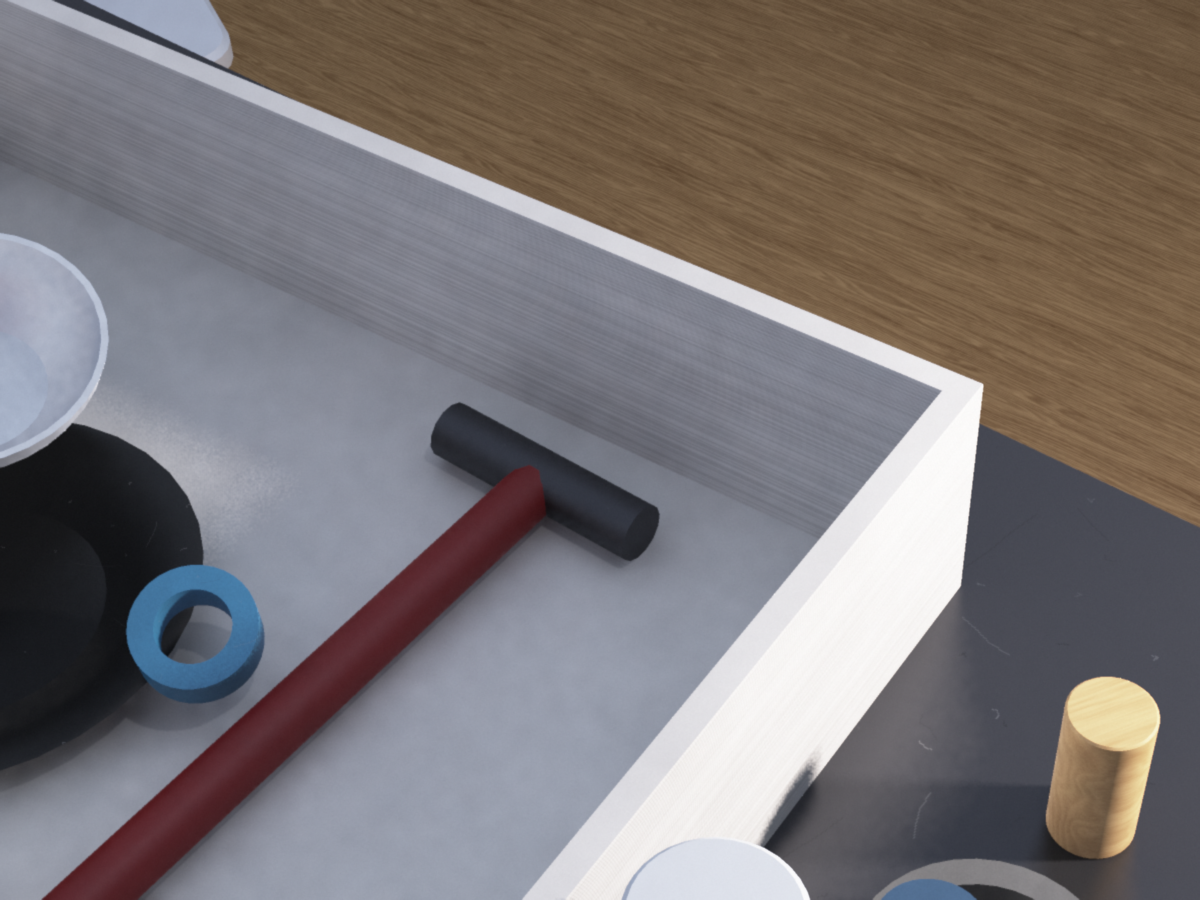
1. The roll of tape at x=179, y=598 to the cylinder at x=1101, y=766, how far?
~37 cm
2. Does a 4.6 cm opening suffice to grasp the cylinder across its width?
yes
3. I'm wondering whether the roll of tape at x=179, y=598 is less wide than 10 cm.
yes
